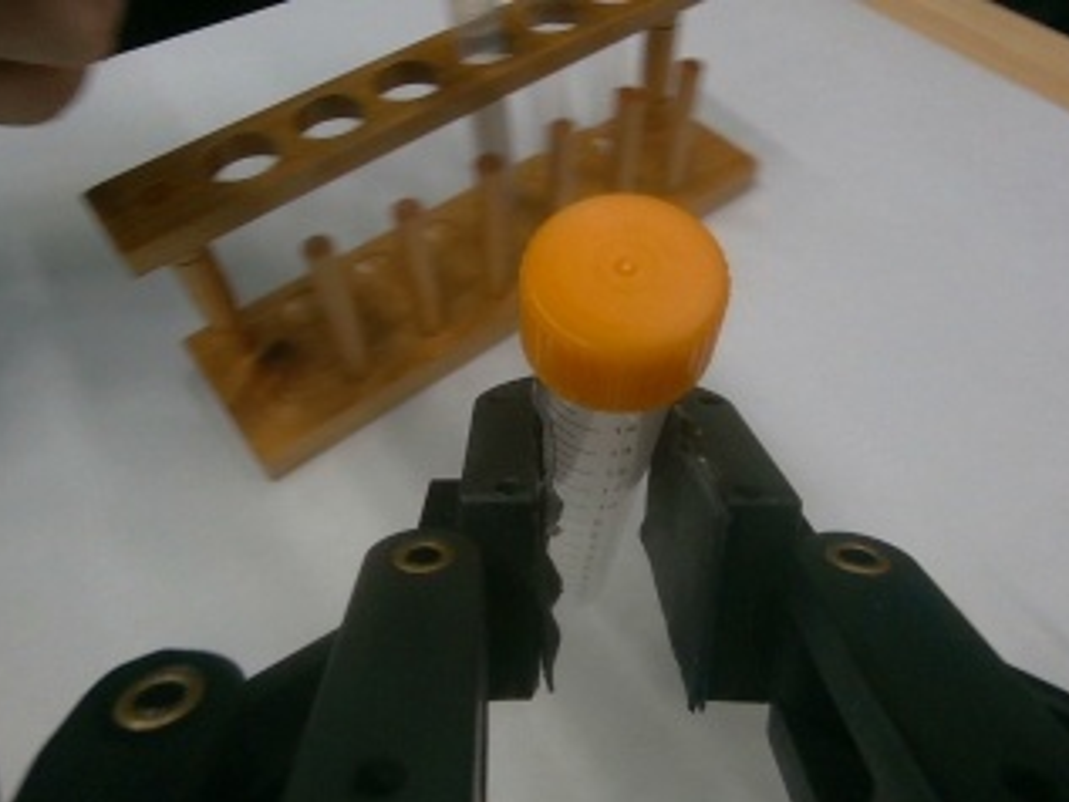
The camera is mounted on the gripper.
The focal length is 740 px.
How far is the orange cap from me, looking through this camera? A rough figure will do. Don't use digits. two inches
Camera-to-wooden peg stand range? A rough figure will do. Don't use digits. ten inches
